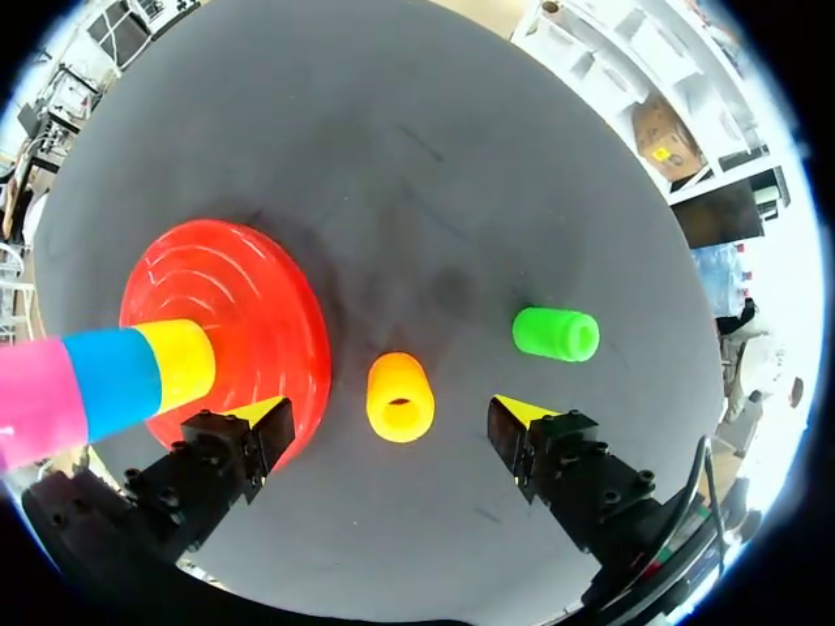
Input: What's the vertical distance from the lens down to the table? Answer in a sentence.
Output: The lens's height over the table is 15 centimetres.
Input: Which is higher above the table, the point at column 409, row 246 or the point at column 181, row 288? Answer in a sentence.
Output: Of the point at column 409, row 246 and the point at column 181, row 288, the point at column 181, row 288 is higher.
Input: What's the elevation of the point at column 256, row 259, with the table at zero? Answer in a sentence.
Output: Measured up from the table, the point at column 256, row 259 is at 2 centimetres.
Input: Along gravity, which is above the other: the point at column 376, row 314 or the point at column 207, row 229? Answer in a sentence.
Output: The one that's higher is the point at column 207, row 229.
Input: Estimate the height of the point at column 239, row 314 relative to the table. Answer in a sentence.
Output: Measured up from the table, the point at column 239, row 314 is at 2 centimetres.
